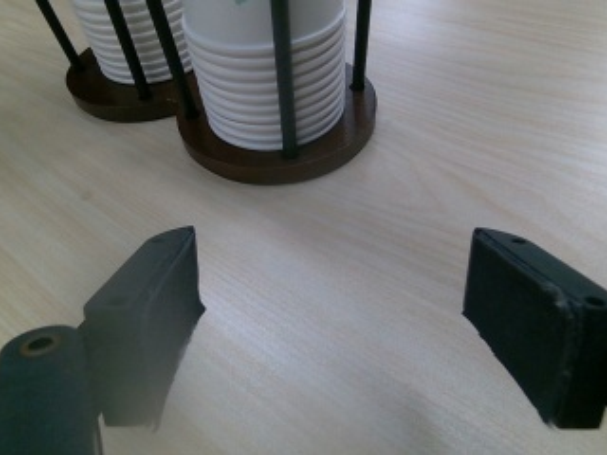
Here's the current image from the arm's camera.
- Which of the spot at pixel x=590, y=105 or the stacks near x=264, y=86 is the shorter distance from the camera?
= stacks near x=264, y=86
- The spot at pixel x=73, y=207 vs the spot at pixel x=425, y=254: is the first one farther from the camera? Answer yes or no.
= Yes
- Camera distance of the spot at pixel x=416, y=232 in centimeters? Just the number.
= 17.7
